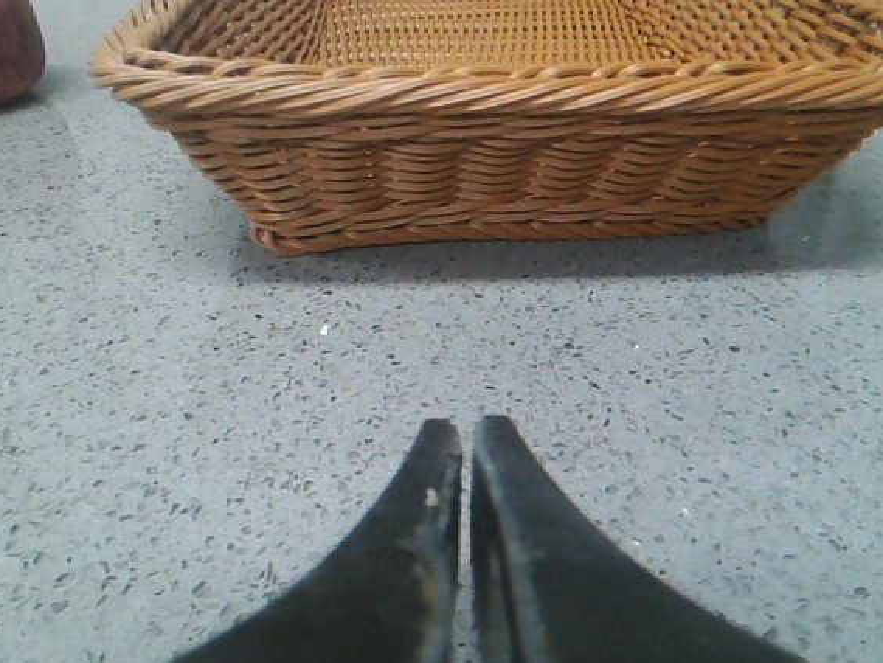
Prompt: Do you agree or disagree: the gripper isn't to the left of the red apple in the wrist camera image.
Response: Agree

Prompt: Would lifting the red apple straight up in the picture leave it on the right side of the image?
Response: No

